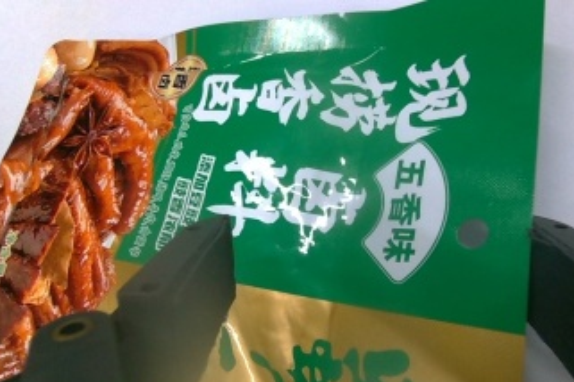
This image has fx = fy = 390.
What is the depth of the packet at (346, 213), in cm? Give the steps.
True size ≈ 13.1 cm
Endpoints: (131, 213), (530, 213)
Size in pixels = 530 − 131 = 399 px
Depth = focal length × true size ÷ size in pixels = 390 × 13.1 ÷ 399 = 12.8 cm
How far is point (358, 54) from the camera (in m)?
0.137
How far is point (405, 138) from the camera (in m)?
0.121
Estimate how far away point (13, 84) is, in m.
0.209
